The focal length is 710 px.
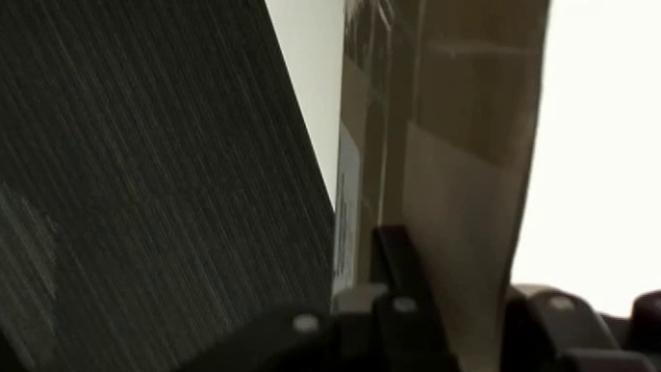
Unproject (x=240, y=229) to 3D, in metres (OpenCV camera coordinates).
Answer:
(-0.166, 0.080, 1.275)

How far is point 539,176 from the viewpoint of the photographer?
0.354 meters

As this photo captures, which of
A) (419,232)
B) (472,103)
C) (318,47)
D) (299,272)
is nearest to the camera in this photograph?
(472,103)

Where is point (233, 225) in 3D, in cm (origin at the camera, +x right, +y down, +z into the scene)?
(-17.8, 7.3, 127.4)

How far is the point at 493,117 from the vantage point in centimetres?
12.4

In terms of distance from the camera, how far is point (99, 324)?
56.23 inches

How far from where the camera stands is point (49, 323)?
1.451 metres

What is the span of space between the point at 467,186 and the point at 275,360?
0.161 feet

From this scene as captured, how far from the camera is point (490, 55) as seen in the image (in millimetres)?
123

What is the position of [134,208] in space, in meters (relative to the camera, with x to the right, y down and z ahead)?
(-0.363, 0.042, 1.281)

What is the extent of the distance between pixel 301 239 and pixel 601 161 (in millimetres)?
954

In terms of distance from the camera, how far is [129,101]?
3.866ft

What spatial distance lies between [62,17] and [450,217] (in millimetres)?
1121

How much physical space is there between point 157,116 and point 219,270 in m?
0.321

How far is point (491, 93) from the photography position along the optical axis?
12.4 cm

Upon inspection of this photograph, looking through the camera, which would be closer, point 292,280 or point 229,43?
point 229,43

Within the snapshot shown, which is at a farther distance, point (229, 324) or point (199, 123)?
point (229, 324)

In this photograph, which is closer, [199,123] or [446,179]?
[446,179]

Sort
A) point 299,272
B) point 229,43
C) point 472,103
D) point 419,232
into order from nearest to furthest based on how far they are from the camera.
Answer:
1. point 472,103
2. point 419,232
3. point 229,43
4. point 299,272

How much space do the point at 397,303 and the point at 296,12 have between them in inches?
9.72

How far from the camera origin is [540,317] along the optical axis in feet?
0.409

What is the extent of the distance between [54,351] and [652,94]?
1429 mm

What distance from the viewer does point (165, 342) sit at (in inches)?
55.98
